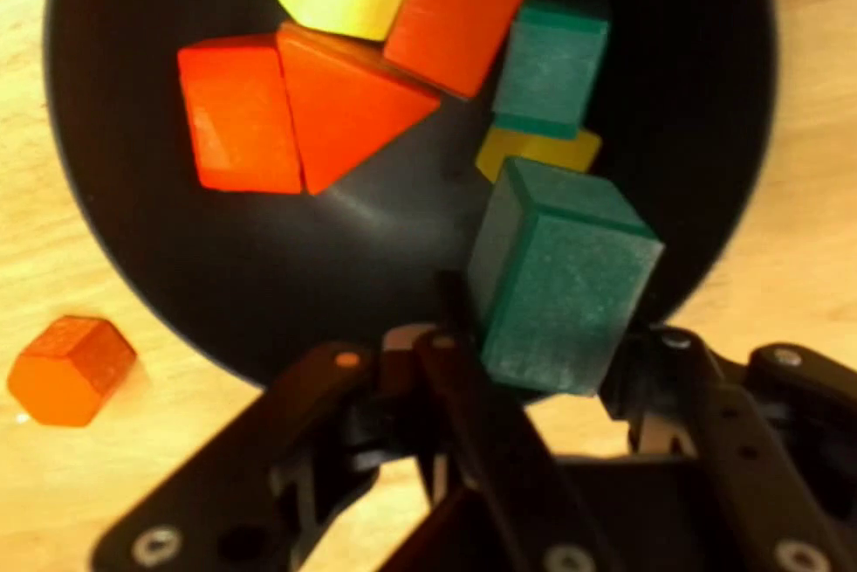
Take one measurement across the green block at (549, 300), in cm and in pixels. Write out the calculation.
True span ≈ 5.0 cm
Endpoints: (520, 386), (592, 176)
Span in pixels = √((592 - 520)² + (386 - 176)²) = 222 px
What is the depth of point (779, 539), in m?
0.071
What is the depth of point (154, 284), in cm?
17.0
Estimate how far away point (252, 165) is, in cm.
17.5
